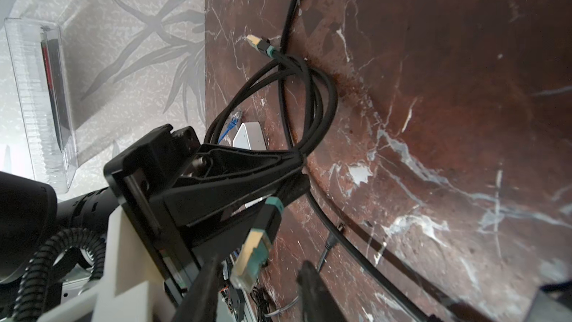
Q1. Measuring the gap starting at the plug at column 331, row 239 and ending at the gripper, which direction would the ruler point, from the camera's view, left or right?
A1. left

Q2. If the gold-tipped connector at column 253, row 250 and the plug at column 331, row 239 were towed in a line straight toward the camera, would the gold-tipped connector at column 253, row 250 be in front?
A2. yes

